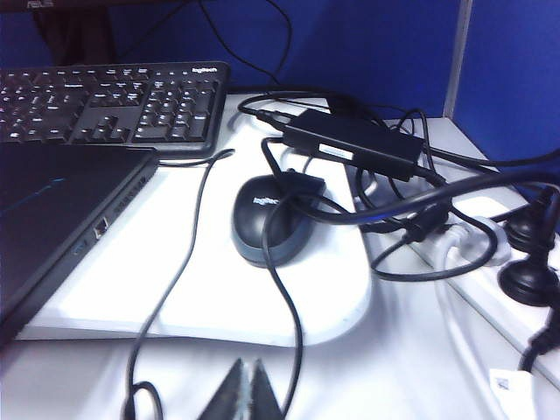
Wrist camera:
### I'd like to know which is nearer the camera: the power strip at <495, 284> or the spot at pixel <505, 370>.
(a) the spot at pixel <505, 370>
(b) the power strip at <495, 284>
(a) the spot at pixel <505, 370>

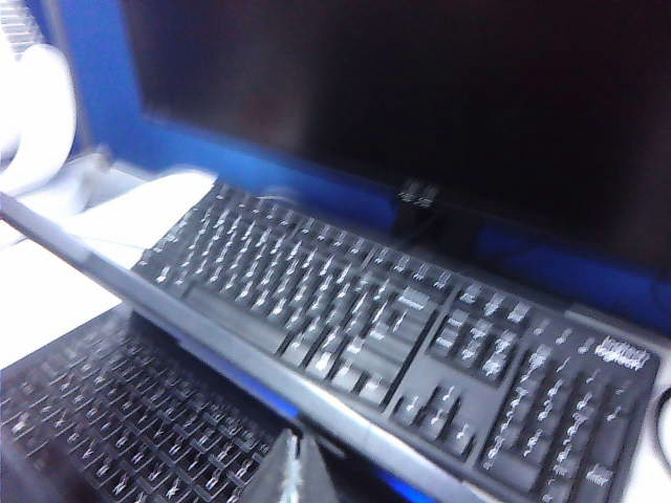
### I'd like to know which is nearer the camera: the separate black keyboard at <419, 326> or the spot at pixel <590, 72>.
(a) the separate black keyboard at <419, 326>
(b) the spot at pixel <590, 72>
(b) the spot at pixel <590, 72>

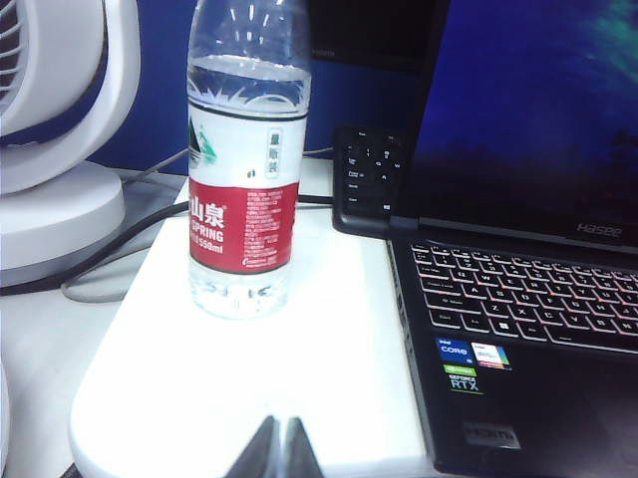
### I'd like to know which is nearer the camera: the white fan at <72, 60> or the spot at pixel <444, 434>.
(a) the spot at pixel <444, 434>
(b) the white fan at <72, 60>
(a) the spot at pixel <444, 434>

